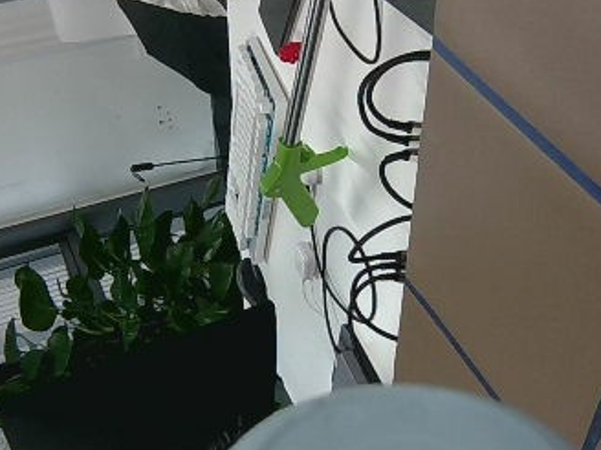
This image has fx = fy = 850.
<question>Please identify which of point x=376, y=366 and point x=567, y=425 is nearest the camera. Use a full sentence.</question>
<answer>In the depth comparison of point x=376, y=366 and point x=567, y=425, the closer one is point x=567, y=425.</answer>
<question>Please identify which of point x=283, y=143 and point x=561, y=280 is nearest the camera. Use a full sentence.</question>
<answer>In the depth comparison of point x=283, y=143 and point x=561, y=280, the closer one is point x=561, y=280.</answer>
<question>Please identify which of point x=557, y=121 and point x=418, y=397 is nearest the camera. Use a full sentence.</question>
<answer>In the depth comparison of point x=557, y=121 and point x=418, y=397, the closer one is point x=418, y=397.</answer>
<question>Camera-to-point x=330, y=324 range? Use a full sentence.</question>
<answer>From the lens, point x=330, y=324 is about 123.3 cm away.</answer>
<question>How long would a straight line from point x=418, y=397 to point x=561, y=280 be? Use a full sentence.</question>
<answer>A straight line from point x=418, y=397 to point x=561, y=280 would be 42.3 cm long.</answer>
